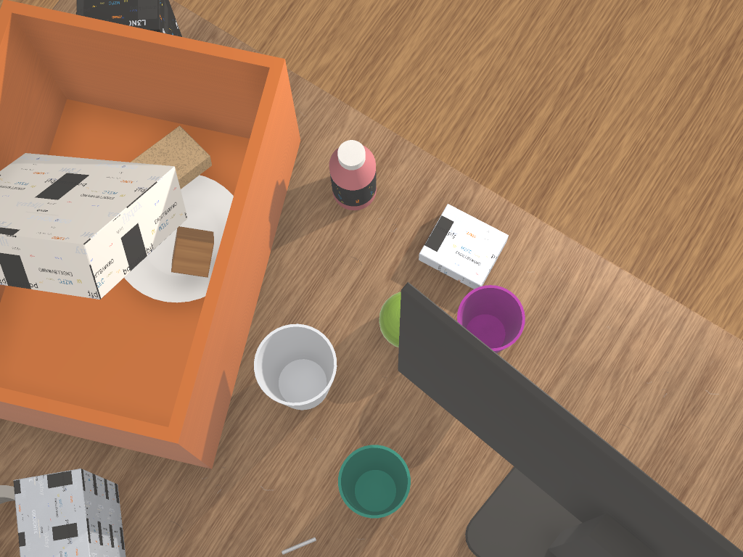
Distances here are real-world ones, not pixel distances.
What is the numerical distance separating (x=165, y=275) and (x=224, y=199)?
0.113 m

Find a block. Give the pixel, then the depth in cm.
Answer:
(192, 252), 131.3 cm

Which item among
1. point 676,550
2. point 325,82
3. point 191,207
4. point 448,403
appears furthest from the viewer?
point 325,82

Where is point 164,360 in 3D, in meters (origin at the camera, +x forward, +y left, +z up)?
(1.340, 0.235, -0.092)

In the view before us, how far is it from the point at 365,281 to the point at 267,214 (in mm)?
146

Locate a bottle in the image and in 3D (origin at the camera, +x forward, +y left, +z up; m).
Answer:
(352, 175), at (1.296, 0.020, 0.112)

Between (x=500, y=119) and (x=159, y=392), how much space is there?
4.239 ft

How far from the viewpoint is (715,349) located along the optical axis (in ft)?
4.387

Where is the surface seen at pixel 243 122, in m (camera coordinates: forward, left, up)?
(1.364, 0.148, 0.179)

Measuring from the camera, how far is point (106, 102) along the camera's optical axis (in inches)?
55.35

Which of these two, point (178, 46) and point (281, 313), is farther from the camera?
point (281, 313)

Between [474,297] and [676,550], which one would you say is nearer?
[676,550]

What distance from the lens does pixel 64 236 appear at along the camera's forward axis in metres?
1.093

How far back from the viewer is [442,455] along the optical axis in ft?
4.298

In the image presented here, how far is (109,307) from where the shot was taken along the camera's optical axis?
1.357 m

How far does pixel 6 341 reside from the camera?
53.06 inches

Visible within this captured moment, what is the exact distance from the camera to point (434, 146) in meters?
2.416

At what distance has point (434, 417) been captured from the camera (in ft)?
4.335

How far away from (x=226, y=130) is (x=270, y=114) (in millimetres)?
224
